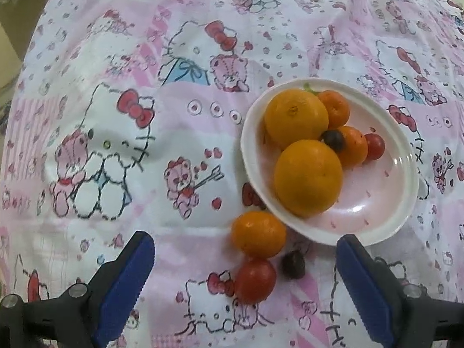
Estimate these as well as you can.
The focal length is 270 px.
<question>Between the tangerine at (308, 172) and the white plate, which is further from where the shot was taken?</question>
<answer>white plate</answer>
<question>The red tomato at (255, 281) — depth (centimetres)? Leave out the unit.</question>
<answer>18.8</answer>
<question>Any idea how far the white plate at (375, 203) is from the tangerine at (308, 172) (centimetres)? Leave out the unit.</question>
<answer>10.7</answer>
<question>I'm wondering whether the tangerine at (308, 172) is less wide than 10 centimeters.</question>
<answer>Yes</answer>
